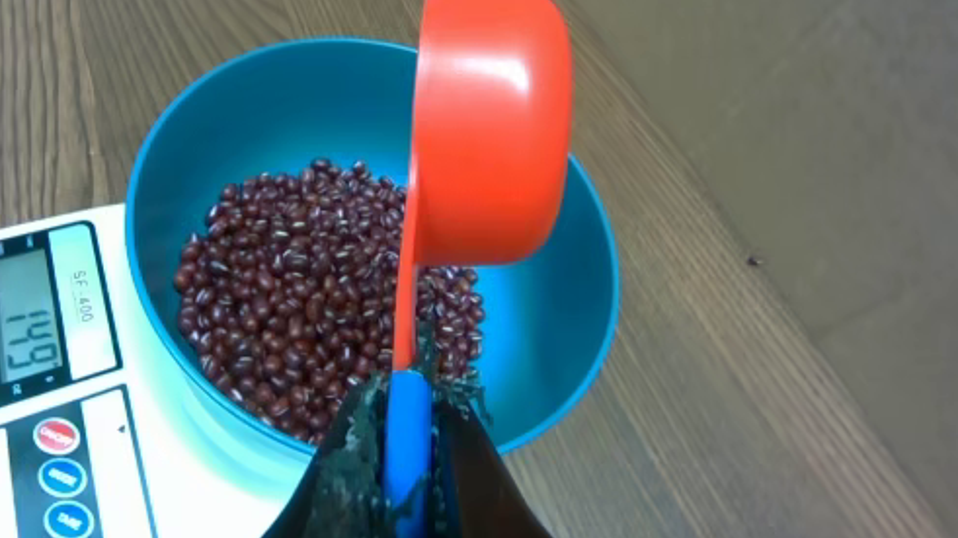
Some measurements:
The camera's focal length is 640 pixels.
Does the hand's line of travel pass the scoop at a distance of 2 cm or less? Reply YES or NO. Answer: NO
from the fingertips, is the blue bowl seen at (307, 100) under 43 cm away
Reply YES or NO. Answer: YES
Relative to the gripper's current aim, how far over and up or down is the scale seen at (82, 451) (cm)? Answer: left by 12.0 / down by 10.3
Would moving the gripper 6 cm in its pointing direction leave it still before the scoop? Reply YES or NO. Answer: NO
How far forward must the end effector still travel before its fingertips come level with the scale seen at (82, 451) (cm)? Number only. Answer: 8.8
